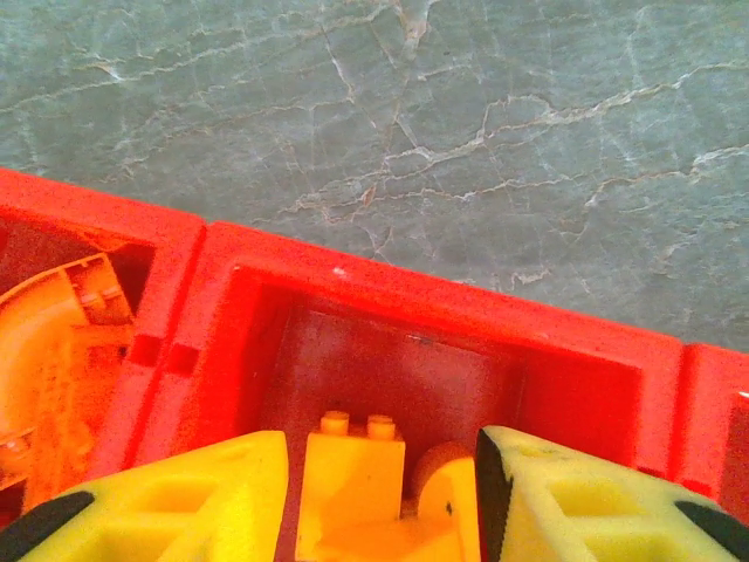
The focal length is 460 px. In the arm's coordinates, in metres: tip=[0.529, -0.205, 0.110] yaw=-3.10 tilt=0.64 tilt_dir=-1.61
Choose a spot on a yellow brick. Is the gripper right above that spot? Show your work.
Yellow brick: at (352, 470)
Spot straight below the gripper: (366, 417)
Error right in the image ≈ -0.005 m
Error up in the image ≈ -0.015 m
Image right, in the arm's axes = (cos(yaw), sin(yaw)) = (cos(-3.10), sin(-3.10)) = (-0.999, -0.042)
Image up, in the arm's axes = (-sin(yaw), cos(yaw)) = (0.042, -0.999)
Move = error right × image right + error up × image up = -0.005 × (-0.999, -0.042) + (-0.015) × (0.042, -0.999) = (0.004, 0.015) m
Goal = tip + move = (0.529, -0.205) + (0.004, 0.015) = (0.533, -0.190) m
Distance to move = √(0.004² + 0.015²) = 0.016 m
Lined up (within 0.02 m)? 0.016 < 0.02, so yes
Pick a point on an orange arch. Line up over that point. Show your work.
Orange arch: at (47, 353)
Spot straight below the gripper: (366, 417)
Error right in the image ≈ -0.103 m
Error up in the image ≈ 0.023 m
Image right, in the arm's axes = (cos(yaw), sin(yaw)) = (cos(-3.10), sin(-3.10)) = (-0.999, -0.042)
Image up, in the arm's axes = (-sin(yaw), cos(yaw)) = (0.042, -0.999)
Move = error right × image right + error up × image up = -0.103 × (-0.999, -0.042) + 0.023 × (0.042, -0.999) = (0.104, -0.019) m
Goal = tip + move = (0.529, -0.205) + (0.104, -0.019) = (0.633, -0.224) m
Distance to move = √(0.104² + (-0.019)²) = 0.106 m
Lined up to begin with (within 0.02 m)? 0.106 ≥ 0.02, so no
